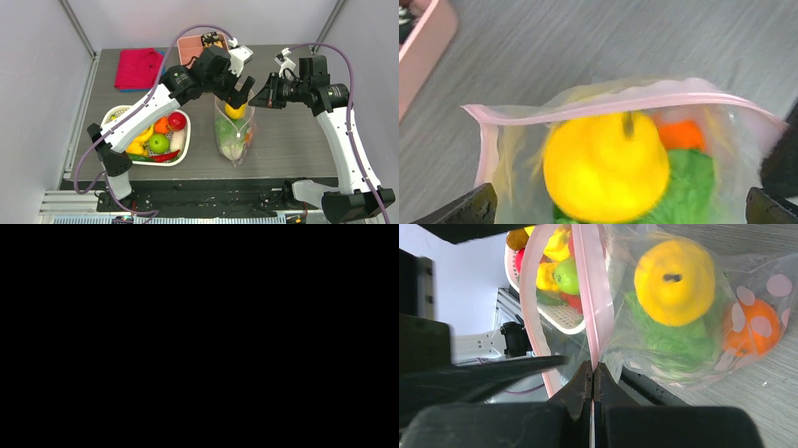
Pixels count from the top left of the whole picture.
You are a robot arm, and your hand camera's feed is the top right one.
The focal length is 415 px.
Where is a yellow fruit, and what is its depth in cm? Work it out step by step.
Position in the image: (604, 166)
Opposite edges: (544, 178), (667, 160)
Span in pixels = √((667 − 544)² + (178 − 160)²) = 124 px
Actual span ≈ 7.3 cm
Depth = focal length × actual span / span in pixels = 415 × 7.3 / 124 = 24.4 cm
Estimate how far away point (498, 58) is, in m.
0.44
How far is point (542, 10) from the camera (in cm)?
44.9
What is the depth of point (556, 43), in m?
0.45
